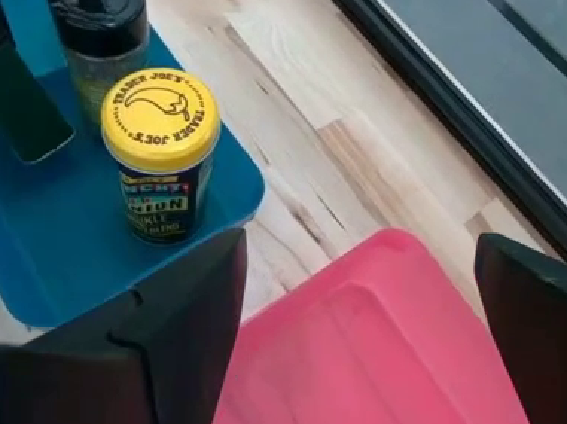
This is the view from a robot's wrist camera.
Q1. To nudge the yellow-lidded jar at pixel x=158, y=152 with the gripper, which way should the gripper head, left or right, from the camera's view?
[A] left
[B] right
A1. A

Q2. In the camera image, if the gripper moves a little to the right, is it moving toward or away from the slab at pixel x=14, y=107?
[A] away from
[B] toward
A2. A

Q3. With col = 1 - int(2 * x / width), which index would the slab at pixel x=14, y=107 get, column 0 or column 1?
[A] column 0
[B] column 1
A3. B

